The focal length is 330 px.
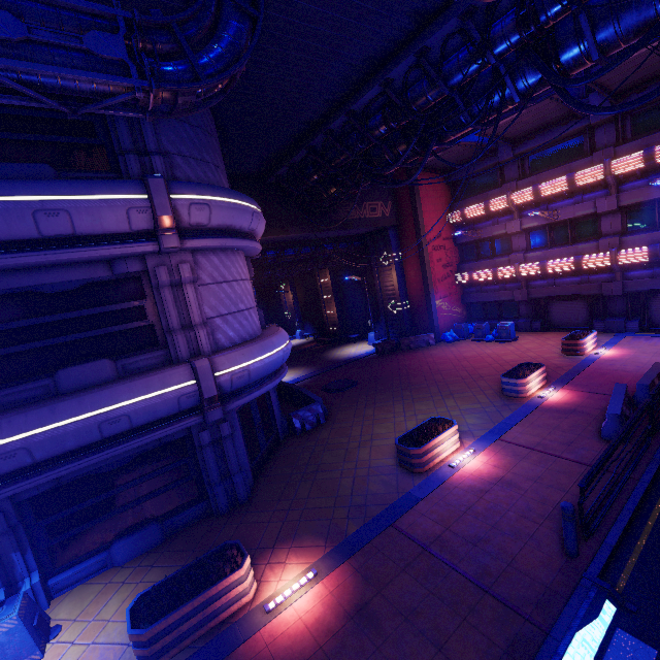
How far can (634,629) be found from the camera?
17.2 feet

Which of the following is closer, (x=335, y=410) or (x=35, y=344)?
(x=35, y=344)

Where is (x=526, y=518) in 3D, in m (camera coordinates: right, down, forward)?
(4.48, 4.30, 7.53)

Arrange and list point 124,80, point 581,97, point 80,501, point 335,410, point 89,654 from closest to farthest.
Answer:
point 124,80 < point 89,654 < point 80,501 < point 335,410 < point 581,97

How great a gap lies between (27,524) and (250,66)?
13304mm

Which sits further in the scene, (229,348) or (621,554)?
(229,348)

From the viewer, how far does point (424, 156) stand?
41.4 ft

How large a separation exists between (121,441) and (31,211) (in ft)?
17.7

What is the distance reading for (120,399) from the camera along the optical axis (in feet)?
25.3

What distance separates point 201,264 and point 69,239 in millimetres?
3083

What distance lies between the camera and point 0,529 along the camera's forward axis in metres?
7.05

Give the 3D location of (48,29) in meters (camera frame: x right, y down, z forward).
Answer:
(-4.34, -4.64, 5.09)

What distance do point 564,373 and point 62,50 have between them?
61.9ft

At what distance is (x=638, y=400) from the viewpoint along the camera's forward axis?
1101 centimetres

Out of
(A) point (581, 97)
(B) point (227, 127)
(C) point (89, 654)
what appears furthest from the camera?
(A) point (581, 97)

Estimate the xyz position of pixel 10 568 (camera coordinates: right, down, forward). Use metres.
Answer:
(-7.04, 5.26, 7.28)

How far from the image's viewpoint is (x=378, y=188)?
24.2 metres

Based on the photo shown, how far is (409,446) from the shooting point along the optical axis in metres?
10.1

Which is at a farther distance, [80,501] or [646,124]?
[646,124]

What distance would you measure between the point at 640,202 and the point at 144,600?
83.9 feet

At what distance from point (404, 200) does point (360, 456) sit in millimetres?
19504

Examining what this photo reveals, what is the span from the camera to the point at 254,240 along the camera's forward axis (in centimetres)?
1116

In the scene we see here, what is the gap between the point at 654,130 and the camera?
54.1 ft
